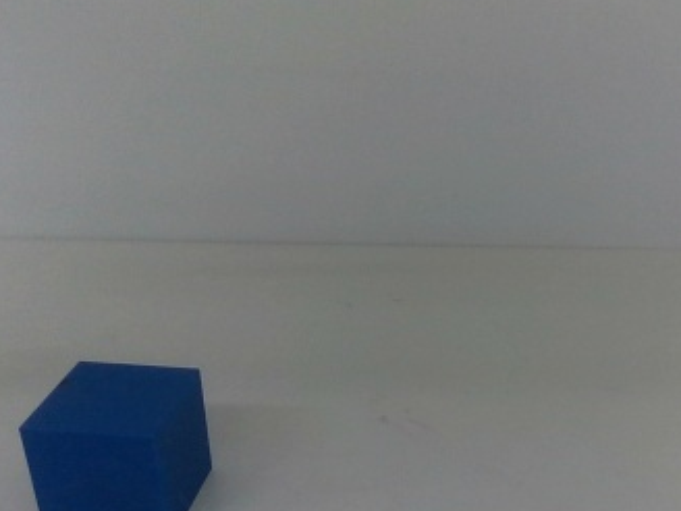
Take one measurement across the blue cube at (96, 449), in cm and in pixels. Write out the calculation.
Physical size ~ 7.4 cm
Endpoints: (24, 445), (209, 457)
Apparent size = sqrt((209 - 24)**2 + (457 - 445)**2) = 185 px
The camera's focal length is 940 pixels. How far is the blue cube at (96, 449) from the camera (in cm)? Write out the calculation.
Distance = focal length * physical size / apparent size = 940 * 7.4 / 185 = 37.6 cm
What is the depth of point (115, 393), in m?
0.374
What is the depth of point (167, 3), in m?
0.573
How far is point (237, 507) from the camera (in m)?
0.388
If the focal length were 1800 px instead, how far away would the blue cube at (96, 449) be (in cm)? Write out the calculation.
Distance = focal length * physical size / apparent size = 1800 * 7.4 / 185 = 72.0 cm
